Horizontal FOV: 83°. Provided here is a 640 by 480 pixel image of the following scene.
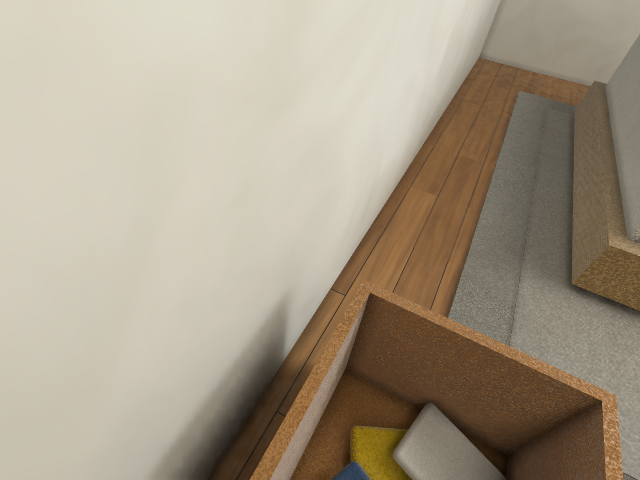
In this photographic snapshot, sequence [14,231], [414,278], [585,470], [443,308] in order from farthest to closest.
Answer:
[414,278], [443,308], [585,470], [14,231]

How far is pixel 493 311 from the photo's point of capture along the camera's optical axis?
125.4 cm

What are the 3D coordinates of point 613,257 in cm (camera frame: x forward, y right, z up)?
(121.0, 98.0, -5.8)

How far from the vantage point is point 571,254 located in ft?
4.87

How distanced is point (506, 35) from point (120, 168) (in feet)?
11.85

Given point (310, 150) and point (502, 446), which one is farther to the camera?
point (502, 446)

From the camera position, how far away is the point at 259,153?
0.48 m

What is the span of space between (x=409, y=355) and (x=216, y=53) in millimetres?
732

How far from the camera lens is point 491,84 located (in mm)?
2788

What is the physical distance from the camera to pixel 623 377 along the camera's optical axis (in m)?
1.12

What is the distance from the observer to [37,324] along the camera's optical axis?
281 millimetres

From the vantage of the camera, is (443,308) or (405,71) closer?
(405,71)

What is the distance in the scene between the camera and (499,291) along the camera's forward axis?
4.330 ft

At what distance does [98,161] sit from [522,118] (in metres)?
2.67

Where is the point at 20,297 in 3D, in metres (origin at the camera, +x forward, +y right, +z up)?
(0.260, -0.215, -0.041)

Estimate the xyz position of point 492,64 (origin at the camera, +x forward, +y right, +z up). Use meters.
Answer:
(3.112, 1.481, 1.507)

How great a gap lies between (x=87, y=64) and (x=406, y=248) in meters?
1.33

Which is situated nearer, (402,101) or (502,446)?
(502,446)

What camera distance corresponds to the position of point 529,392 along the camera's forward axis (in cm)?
72.2

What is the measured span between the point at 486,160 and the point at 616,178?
61.8 cm

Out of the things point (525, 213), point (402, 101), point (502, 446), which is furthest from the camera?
point (525, 213)

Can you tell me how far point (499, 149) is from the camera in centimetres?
209.4

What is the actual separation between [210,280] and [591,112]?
2420 mm
